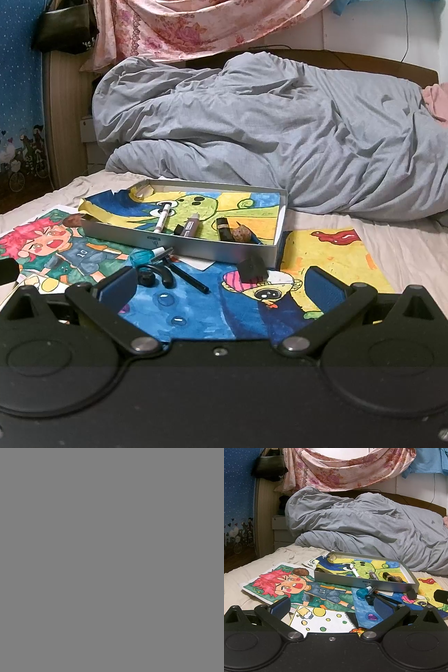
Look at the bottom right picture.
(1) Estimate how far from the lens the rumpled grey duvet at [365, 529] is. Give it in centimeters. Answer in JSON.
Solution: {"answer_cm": 67}
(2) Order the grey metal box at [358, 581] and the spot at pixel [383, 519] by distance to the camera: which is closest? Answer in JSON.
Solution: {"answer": "grey metal box at [358, 581]"}
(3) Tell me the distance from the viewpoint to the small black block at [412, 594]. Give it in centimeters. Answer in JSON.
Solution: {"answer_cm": 33}
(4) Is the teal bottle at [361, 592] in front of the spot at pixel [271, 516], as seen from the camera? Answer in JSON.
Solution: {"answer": true}
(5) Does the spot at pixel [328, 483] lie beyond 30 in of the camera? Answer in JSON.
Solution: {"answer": true}
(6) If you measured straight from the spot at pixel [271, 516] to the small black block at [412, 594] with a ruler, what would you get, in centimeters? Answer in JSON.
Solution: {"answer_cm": 138}
